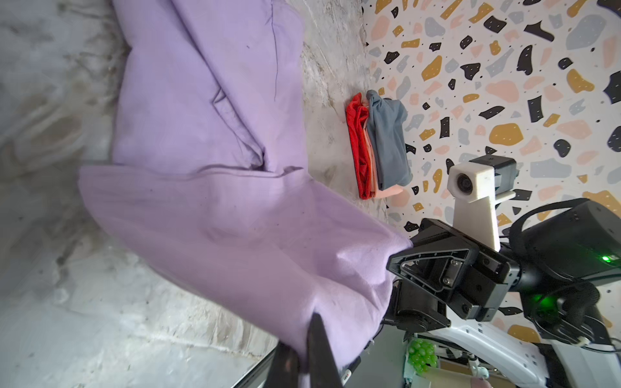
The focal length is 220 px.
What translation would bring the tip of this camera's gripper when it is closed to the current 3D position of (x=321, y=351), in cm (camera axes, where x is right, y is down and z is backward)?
(0.5, -0.6, 2.4)

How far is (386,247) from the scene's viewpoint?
0.22 meters

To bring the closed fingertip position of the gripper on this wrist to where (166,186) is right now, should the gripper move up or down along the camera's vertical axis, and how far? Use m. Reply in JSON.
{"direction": "up", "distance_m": 0.064}

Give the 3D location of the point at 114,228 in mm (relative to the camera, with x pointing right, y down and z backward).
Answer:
(-124, 15, -141)

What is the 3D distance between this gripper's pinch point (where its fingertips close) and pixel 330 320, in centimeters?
1.3

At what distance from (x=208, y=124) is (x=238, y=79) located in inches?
2.37

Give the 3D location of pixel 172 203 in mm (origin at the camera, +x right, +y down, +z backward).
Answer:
(-108, 0, -176)

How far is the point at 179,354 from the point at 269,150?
0.639 ft

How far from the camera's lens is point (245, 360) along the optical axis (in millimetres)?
235

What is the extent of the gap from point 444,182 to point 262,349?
63.4 centimetres

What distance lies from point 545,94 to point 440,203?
1.052 feet

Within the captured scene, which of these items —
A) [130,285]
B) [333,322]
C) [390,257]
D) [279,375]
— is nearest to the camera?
[279,375]

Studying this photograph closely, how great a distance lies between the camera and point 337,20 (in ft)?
1.59

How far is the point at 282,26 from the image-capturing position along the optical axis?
318mm

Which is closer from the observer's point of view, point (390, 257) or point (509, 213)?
point (390, 257)

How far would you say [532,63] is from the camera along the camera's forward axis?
51.5 centimetres

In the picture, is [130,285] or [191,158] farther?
[191,158]

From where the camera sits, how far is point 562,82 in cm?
49.5

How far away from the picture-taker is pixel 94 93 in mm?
152

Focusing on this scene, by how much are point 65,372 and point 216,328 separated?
10.1cm

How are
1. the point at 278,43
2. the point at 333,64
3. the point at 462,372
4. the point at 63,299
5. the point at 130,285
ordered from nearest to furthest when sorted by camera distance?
the point at 63,299
the point at 130,285
the point at 278,43
the point at 333,64
the point at 462,372

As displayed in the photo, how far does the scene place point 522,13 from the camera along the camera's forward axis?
1.681ft

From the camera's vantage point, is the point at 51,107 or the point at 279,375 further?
the point at 51,107

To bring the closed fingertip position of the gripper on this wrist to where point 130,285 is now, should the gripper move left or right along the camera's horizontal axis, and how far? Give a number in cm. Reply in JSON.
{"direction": "left", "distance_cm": 13.0}

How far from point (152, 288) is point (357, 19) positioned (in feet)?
2.37

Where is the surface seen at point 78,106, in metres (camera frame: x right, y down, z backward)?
(-0.153, -0.061, -0.146)

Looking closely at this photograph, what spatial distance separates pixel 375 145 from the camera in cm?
49.6
